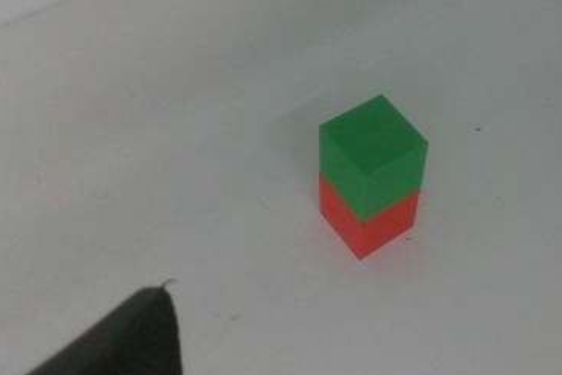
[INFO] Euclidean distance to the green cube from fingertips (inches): 12.4
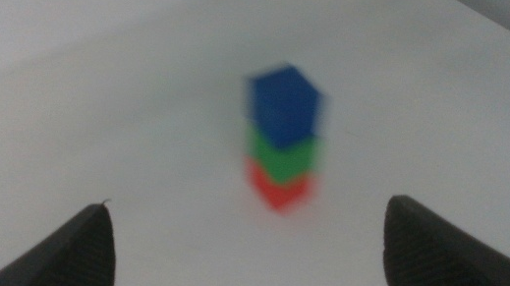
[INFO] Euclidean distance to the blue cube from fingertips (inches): 10.8
